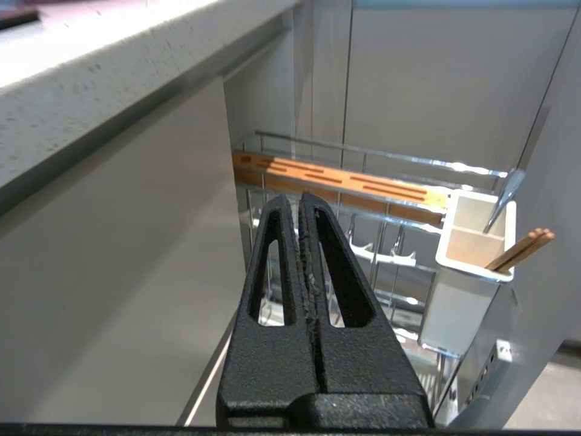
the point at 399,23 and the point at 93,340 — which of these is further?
the point at 399,23

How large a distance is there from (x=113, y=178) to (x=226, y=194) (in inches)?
8.15

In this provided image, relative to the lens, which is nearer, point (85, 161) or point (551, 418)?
point (85, 161)

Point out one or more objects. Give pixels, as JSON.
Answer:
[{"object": "metal utensil handle", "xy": [504, 195]}]

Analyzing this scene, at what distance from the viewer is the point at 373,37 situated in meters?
0.663

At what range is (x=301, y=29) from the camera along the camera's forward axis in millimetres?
623

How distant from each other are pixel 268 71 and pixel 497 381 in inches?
23.79

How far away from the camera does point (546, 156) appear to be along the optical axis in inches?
22.71

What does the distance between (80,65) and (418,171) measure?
68.3 cm

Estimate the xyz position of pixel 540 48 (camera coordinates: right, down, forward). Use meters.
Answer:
(0.371, -0.252, 0.614)

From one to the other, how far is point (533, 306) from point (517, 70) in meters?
0.364

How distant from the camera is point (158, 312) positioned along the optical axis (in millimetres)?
369

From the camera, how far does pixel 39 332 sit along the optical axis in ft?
0.769

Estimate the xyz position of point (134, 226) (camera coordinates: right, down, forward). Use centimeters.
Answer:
(-12.9, 0.7, 31.0)

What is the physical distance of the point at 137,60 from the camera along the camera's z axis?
254 millimetres

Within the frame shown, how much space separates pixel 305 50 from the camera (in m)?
0.663

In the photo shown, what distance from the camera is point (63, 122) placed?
205 millimetres
